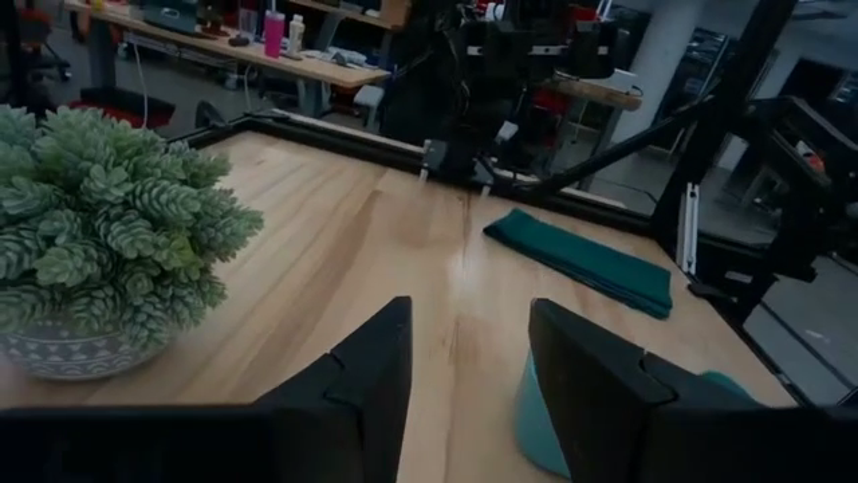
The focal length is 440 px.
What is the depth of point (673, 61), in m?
4.523
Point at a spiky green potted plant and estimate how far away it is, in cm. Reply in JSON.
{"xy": [121, 220], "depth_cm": 20.3}
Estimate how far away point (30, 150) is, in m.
0.203
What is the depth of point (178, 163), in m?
0.230
